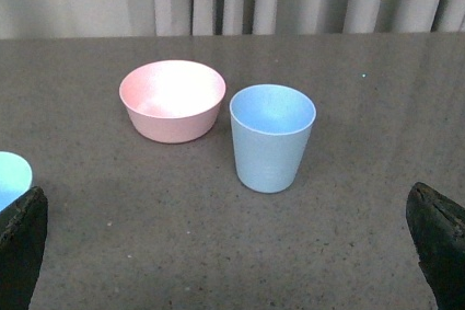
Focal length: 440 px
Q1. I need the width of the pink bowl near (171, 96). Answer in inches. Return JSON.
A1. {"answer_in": 4.4}

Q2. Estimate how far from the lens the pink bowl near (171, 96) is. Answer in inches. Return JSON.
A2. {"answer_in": 21.8}

